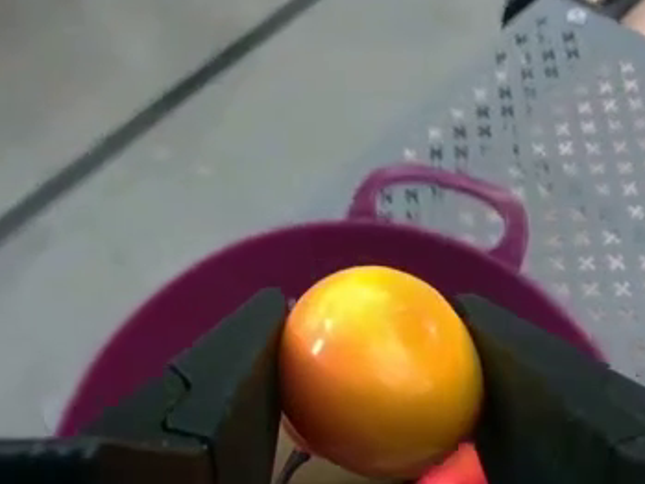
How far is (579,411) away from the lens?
2.60 inches

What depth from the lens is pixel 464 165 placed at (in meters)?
0.263

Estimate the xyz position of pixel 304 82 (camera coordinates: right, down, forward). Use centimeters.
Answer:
(-5.4, -45.5, 167.9)

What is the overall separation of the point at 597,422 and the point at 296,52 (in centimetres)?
178.1

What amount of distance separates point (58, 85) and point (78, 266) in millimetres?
707

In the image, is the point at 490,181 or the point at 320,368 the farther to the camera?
the point at 490,181

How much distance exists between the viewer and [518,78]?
0.285 metres

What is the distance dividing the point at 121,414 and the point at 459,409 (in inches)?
1.67

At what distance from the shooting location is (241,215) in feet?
4.897

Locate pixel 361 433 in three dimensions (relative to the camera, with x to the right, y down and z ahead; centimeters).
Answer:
(0.5, 2.4, 7.6)

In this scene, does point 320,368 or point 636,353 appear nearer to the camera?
point 320,368

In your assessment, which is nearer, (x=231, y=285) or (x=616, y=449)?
(x=616, y=449)

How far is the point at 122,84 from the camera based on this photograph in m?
1.821

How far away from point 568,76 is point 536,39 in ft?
0.094

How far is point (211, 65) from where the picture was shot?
1.785 metres

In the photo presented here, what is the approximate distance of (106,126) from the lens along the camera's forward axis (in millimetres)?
1742

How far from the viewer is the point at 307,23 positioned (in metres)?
1.799
